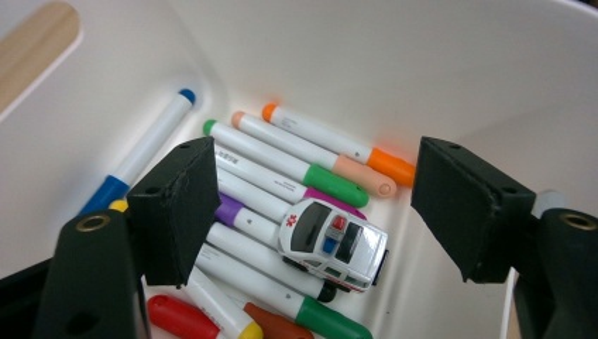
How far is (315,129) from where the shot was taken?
22.7 cm

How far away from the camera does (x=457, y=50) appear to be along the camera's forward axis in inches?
5.40

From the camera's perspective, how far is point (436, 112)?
0.17 m

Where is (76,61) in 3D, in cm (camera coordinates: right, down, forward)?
(-12.7, -6.2, 17.4)

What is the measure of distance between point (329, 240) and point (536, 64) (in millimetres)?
129

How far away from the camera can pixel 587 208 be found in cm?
10.7

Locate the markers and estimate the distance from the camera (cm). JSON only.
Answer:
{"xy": [282, 160], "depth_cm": 21.9}

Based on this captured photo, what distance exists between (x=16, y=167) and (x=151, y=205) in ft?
0.48

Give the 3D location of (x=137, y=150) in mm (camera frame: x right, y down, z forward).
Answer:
(-119, -14, 224)

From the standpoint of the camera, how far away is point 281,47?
17.6cm

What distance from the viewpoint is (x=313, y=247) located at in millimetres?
178

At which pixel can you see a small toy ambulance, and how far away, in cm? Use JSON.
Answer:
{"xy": [333, 245], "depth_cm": 17.8}

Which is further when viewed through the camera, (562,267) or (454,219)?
(454,219)

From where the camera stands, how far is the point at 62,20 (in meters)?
0.16

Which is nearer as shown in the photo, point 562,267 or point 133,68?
point 562,267

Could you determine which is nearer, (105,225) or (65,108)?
(105,225)

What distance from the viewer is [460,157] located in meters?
0.09

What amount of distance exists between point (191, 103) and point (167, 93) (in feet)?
0.06

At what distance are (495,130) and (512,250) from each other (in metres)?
0.10

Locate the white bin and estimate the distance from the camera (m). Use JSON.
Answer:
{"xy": [394, 64], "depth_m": 0.157}
